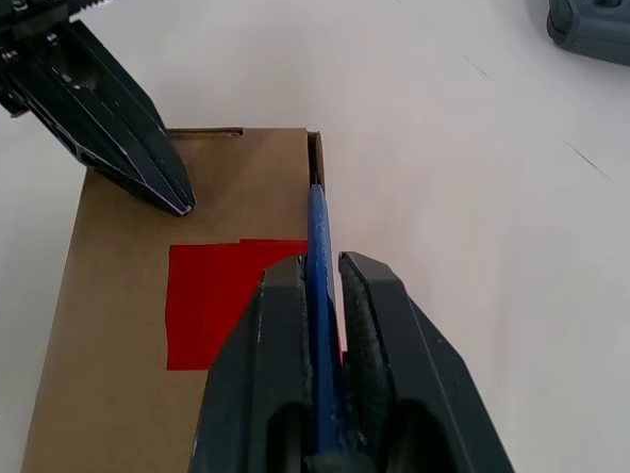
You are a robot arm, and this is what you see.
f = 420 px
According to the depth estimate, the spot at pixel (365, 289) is 7.5 cm from the camera.
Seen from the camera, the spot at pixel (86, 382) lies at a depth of 12.0 cm.
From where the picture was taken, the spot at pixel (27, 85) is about 13.1 cm away.
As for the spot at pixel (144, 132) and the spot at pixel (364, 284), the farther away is the spot at pixel (144, 132).
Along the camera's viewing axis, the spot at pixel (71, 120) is 13.3 cm out.
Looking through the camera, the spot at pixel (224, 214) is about 15.1 cm away.
